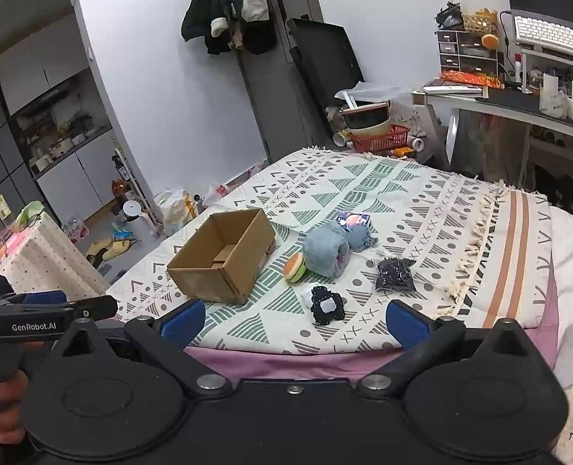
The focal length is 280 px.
**Question:** For this image, determine the depth of the spot at (498, 237).
**Answer:** Approx. 45.2 cm.

**Question:** For this image, determine the depth of the spot at (258, 93).
**Answer:** Approx. 175.1 cm.

**Question:** For this image, determine the depth of the spot at (280, 306).
**Answer:** Approx. 48.8 cm.

**Question:** For this image, determine the depth of the spot at (149, 340).
**Answer:** Approx. 6.6 cm.

**Question:** For this image, determine the depth of the spot at (482, 294).
**Answer:** Approx. 36.8 cm.

